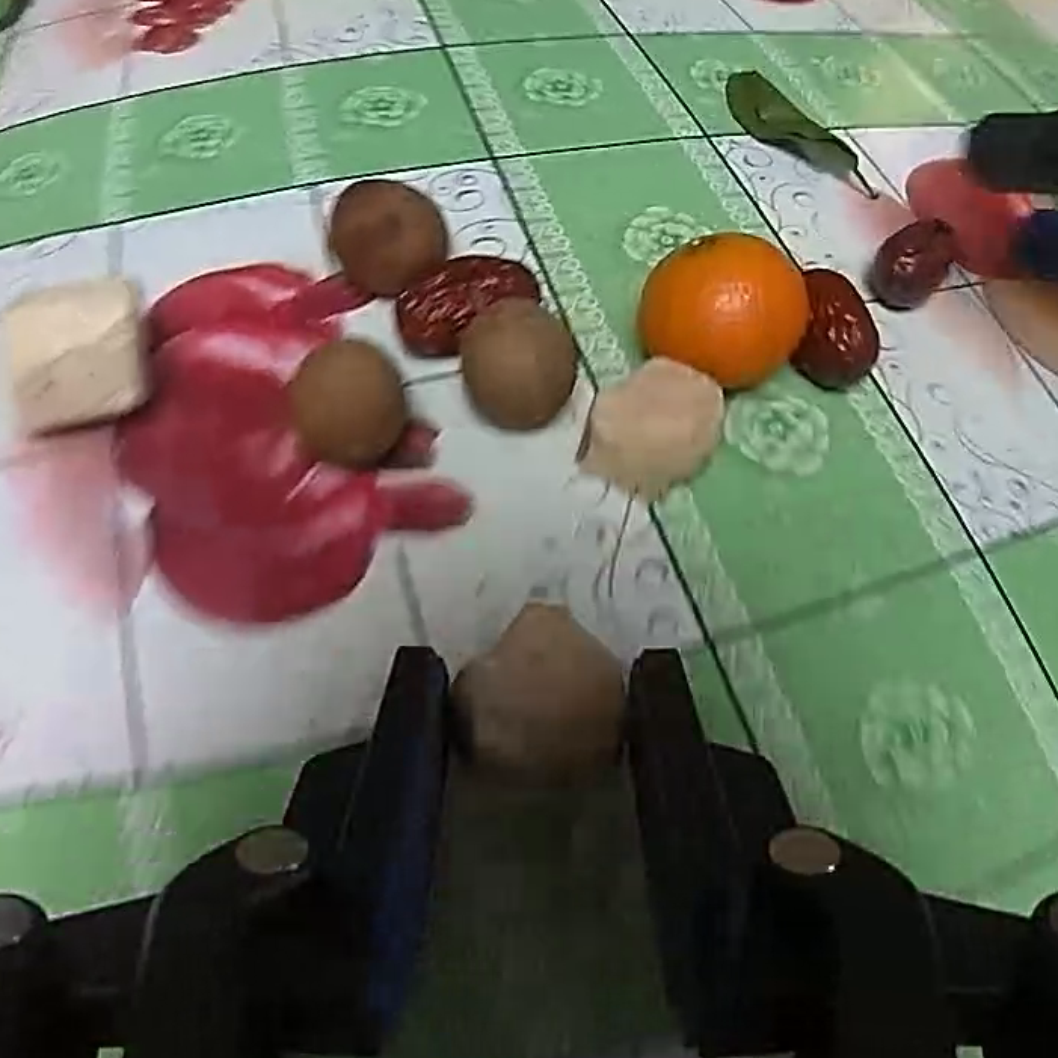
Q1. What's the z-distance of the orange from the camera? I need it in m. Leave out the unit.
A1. 0.167

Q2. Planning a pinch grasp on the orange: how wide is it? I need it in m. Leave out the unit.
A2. 0.031

